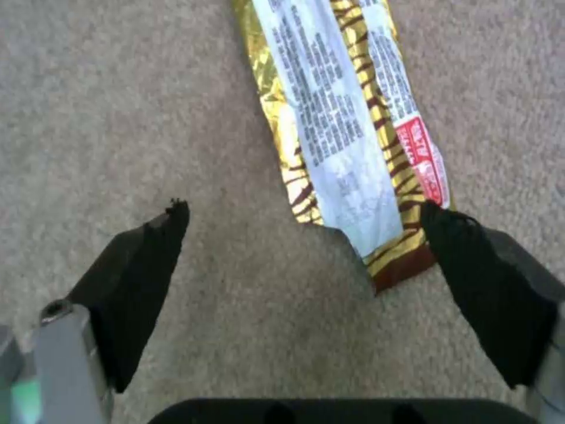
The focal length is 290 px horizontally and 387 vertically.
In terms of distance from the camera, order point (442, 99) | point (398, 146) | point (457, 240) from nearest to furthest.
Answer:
point (457, 240), point (398, 146), point (442, 99)

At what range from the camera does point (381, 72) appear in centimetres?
13.2

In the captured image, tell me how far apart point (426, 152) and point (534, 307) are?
0.069 metres

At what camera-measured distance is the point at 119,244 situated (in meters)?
0.088

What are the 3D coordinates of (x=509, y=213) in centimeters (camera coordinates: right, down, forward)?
(10.9, 0.0, 13.7)

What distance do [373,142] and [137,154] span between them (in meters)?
0.121

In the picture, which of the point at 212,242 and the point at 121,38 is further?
the point at 121,38

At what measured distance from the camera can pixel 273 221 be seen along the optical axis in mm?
143

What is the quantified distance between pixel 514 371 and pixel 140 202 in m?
0.159

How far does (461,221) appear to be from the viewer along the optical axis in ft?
0.328

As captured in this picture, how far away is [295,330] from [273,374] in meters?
0.018

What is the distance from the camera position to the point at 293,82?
137mm

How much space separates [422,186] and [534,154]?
0.214 ft

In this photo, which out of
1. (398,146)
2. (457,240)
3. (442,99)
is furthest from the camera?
(442,99)

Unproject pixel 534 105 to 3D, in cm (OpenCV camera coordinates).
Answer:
(13.0, -4.2, 14.7)

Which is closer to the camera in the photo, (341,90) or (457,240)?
(457,240)

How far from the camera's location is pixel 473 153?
0.144m

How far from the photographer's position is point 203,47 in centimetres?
16.4

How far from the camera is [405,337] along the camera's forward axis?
0.129m

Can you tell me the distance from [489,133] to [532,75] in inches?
1.41

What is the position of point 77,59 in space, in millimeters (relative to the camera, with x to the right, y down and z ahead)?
(-121, -68, 167)

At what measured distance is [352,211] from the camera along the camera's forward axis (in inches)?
5.12

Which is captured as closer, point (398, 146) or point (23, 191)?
point (398, 146)
